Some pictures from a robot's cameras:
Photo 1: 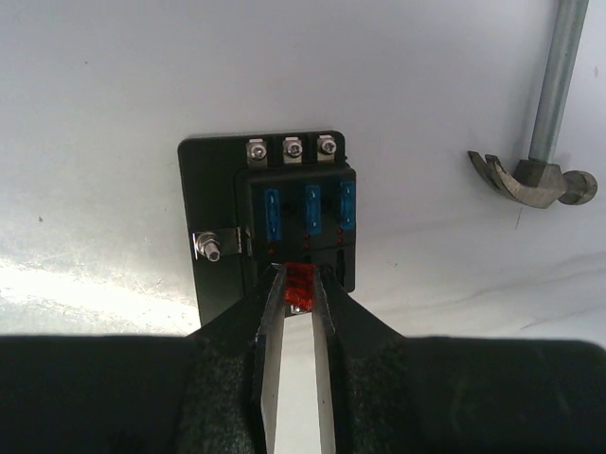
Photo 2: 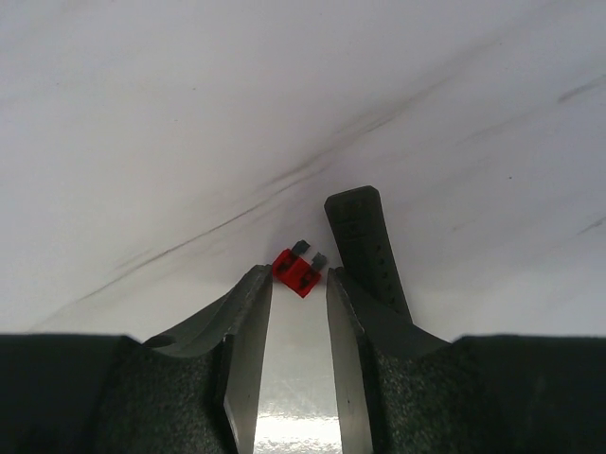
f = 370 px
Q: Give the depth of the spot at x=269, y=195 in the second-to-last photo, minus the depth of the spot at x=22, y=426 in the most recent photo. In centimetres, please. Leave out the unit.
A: 11.2
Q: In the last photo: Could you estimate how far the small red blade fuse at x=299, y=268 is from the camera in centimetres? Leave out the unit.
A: 14.7
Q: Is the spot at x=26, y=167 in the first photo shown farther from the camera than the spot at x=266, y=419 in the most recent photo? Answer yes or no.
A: no
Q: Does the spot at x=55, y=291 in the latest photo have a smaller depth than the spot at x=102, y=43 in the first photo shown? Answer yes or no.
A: no
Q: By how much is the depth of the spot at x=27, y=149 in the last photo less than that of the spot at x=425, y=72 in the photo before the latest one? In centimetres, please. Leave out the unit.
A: 2.7
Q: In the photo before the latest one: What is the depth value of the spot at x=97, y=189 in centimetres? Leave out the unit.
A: 14.0
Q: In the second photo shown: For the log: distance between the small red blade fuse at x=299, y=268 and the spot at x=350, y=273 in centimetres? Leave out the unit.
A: 2.1
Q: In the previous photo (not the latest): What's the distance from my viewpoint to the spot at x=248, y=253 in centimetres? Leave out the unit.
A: 15.2
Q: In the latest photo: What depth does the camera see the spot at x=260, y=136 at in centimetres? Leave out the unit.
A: 14.3
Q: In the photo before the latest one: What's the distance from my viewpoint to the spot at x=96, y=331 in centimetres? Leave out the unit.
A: 15.5
